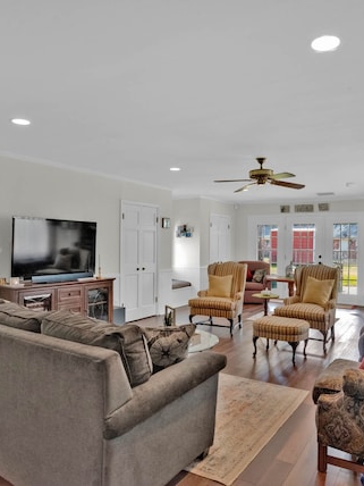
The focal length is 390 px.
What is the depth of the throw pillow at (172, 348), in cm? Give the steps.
Endpoints: (143, 329), (195, 329)
Real span ≈ 30.9 cm
Span in pixels = 195 − 143 = 52 px
Depth = focal length × real span ÷ span in pixels = 390 × 30.9 ÷ 52 = 231.8 cm
